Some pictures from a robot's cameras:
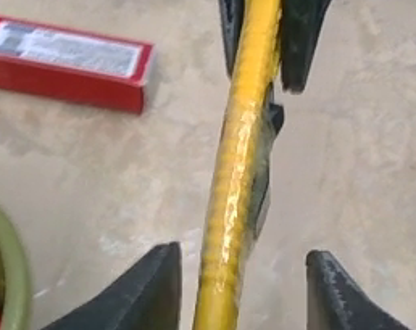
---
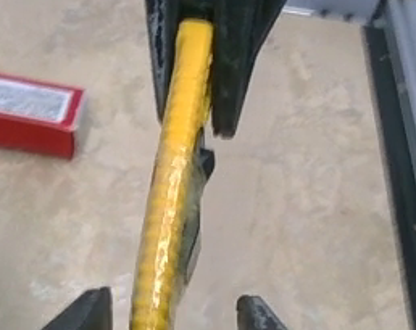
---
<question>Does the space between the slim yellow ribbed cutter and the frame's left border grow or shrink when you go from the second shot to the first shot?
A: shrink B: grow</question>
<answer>B</answer>
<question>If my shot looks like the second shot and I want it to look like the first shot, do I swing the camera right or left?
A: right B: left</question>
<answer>B</answer>
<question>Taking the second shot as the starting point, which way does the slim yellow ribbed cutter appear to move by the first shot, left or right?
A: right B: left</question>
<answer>A</answer>
